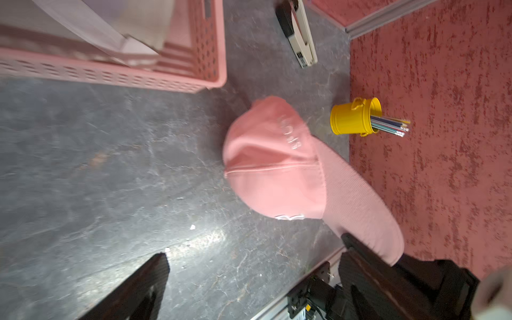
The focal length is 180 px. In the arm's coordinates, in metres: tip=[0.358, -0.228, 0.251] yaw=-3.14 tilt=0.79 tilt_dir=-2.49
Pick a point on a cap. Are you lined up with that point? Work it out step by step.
Cap: pixel (288, 176)
Where the gripper would land if it went straight down: (159, 190)
Offset right in the image ≈ 0.103 m
Offset up in the image ≈ 0.029 m
Image right, in the arm's axes = (cos(yaw), sin(yaw)) = (cos(-3.14), sin(-3.14)) = (-1.000, -0.002)
Image up, in the arm's axes = (-sin(yaw), cos(yaw)) = (0.002, -1.000)
Move = offset right · image right + offset up · image up = 0.103 · (-1.000, -0.002) + 0.029 · (0.002, -1.000) = (-0.103, -0.029) m
Goal = tip + move = (0.358, -0.228) + (-0.103, -0.029) = (0.255, -0.257) m
Length of the move = √((-0.103)² + (-0.029)²) = 0.107 m
Lined up (within 0.02 m)? 0.107 ≥ 0.02, so no
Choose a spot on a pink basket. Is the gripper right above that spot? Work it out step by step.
Pink basket: pixel (189, 69)
Where the gripper would land if it went straight down: (159, 190)
Offset right in the image ≈ 0.046 m
Offset up in the image ≈ 0.184 m
Image right, in the arm's axes = (cos(yaw), sin(yaw)) = (cos(-3.14), sin(-3.14)) = (-1.000, -0.002)
Image up, in the arm's axes = (-sin(yaw), cos(yaw)) = (0.002, -1.000)
Move = offset right · image right + offset up · image up = 0.046 · (-1.000, -0.002) + 0.184 · (0.002, -1.000) = (-0.046, -0.184) m
Goal = tip + move = (0.358, -0.228) + (-0.046, -0.184) = (0.312, -0.412) m
Length of the move = √((-0.046)² + (-0.184)²) = 0.190 m
Lined up (within 0.02 m)? 0.190 ≥ 0.02, so no
